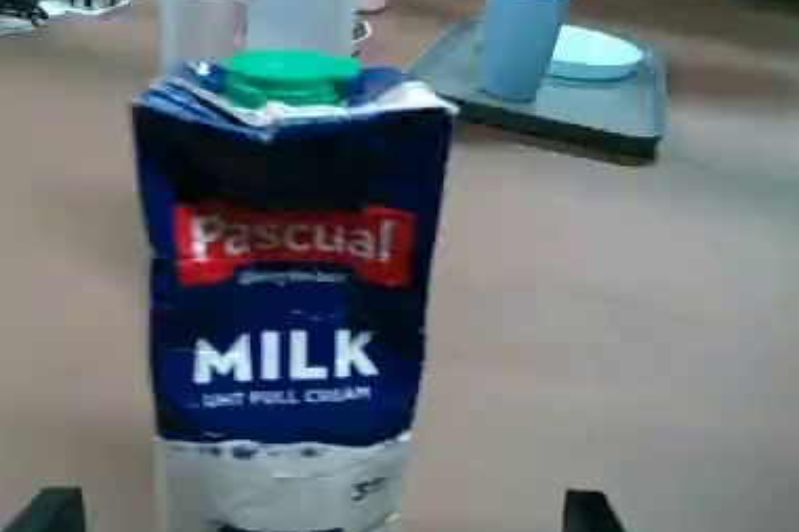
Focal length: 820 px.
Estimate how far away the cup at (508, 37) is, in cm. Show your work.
True size ≈ 6.7 cm
Endpoints: (483, 33), (554, 45)
Apparent size = √((554 − 483)² + (45 − 33)²) = 72 px
Distance from the camera = focal length × true size / apparent size = 820 × 6.7 / 72 = 76.3 cm
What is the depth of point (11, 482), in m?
0.33
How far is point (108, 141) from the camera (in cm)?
62.6
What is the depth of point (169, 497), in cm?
21.8
